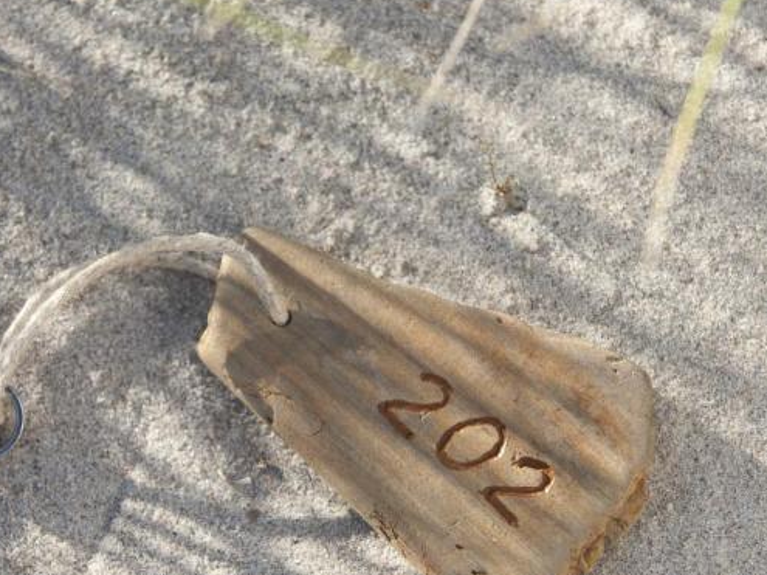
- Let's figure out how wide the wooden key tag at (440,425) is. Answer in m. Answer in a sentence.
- A grasp on the wooden key tag at (440,425) requires a jaw opening of about 0.051 m.
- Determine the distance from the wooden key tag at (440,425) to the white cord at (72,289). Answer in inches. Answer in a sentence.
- A straight line from the wooden key tag at (440,425) to the white cord at (72,289) would be 3.1 in long.
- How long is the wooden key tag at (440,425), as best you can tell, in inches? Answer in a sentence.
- Taking its longest dimension, the wooden key tag at (440,425) measures about 3.8 in.
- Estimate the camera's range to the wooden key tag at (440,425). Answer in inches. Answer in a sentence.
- Seen from the camera, the wooden key tag at (440,425) lies at a depth of 14.7 in.
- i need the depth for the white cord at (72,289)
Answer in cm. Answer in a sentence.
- In camera coordinates, the white cord at (72,289) has a depth of 36.7 cm.
